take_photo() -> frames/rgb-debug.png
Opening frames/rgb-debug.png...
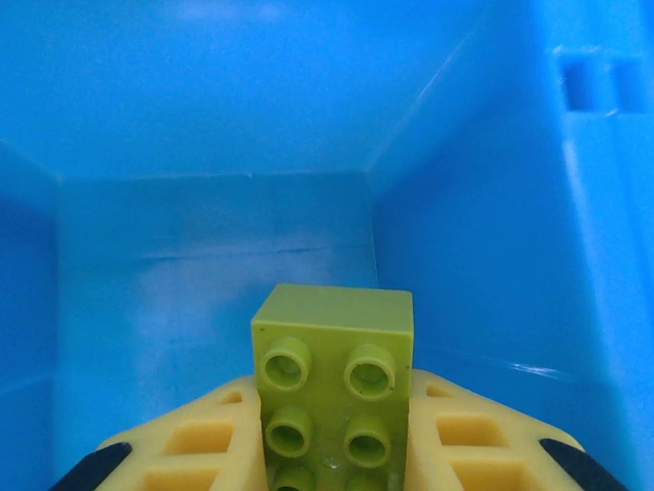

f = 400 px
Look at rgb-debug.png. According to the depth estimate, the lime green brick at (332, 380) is 8 centimetres from the camera.
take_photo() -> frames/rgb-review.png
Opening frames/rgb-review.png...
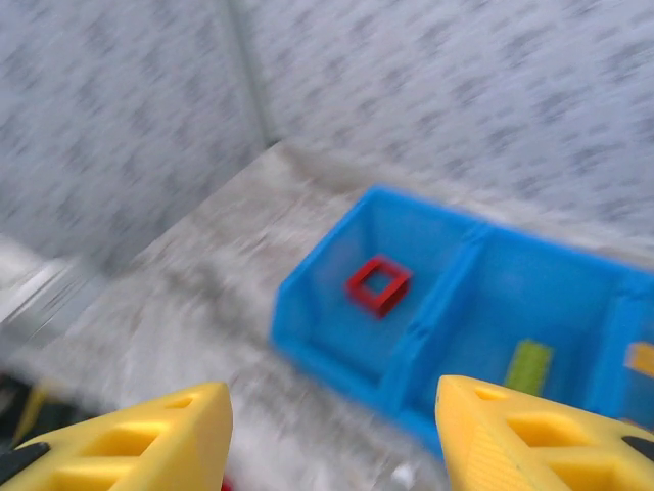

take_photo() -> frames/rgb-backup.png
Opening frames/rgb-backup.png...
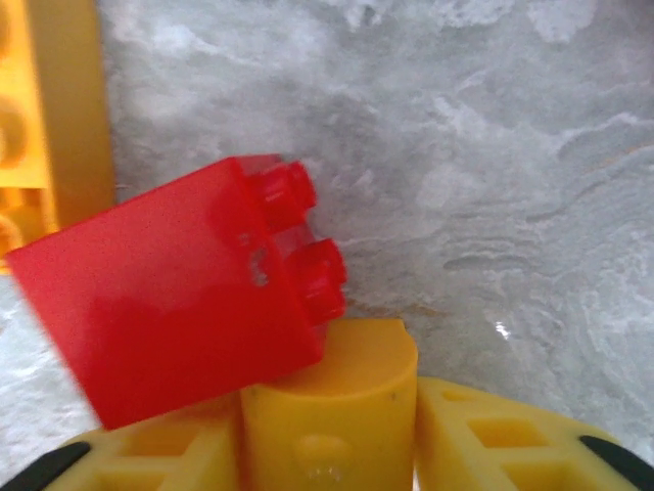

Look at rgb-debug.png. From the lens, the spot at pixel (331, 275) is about 17 centimetres away.
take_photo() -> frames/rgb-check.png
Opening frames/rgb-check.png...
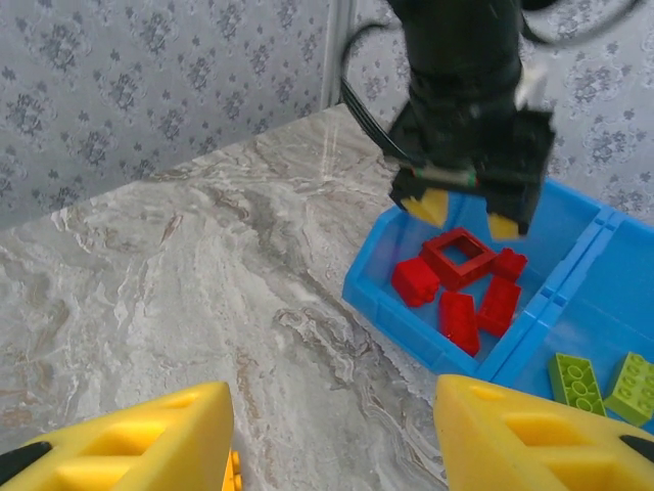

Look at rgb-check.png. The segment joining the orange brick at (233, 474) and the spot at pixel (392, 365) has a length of 17 centimetres.
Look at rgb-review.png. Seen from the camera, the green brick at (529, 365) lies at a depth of 43 centimetres.
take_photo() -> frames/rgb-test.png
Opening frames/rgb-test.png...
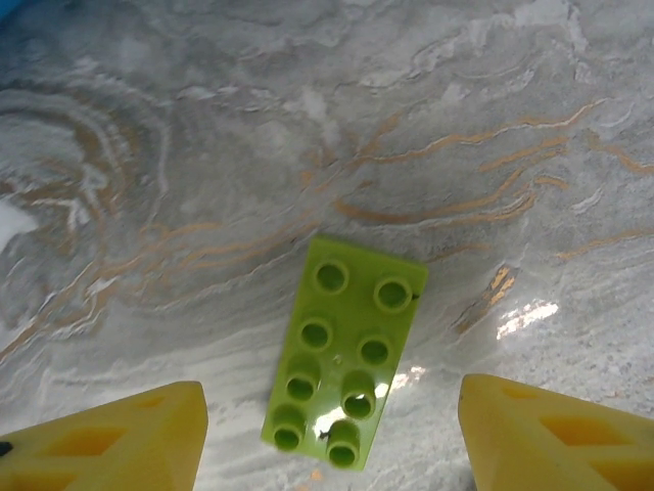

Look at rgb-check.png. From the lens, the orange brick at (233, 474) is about 28 centimetres away.
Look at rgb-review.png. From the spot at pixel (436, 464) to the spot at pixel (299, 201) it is 46 centimetres.
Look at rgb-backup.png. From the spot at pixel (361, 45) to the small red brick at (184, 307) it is 6 centimetres.
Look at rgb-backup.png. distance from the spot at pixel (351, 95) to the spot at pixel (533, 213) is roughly 4 centimetres
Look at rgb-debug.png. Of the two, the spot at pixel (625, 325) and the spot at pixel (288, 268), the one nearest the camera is the spot at pixel (625, 325).
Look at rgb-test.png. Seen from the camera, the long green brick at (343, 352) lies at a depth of 11 centimetres.
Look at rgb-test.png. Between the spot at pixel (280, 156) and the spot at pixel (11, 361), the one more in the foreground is the spot at pixel (280, 156).
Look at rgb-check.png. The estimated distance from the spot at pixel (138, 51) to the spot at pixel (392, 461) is 55 centimetres.
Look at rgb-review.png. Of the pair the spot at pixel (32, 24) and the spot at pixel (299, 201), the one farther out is the spot at pixel (299, 201).
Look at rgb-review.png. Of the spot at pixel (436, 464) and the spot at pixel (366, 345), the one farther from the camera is the spot at pixel (366, 345).
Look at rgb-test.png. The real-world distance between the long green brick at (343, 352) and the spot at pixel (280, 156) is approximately 6 centimetres.
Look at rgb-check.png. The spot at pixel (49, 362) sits 35 centimetres from the camera.
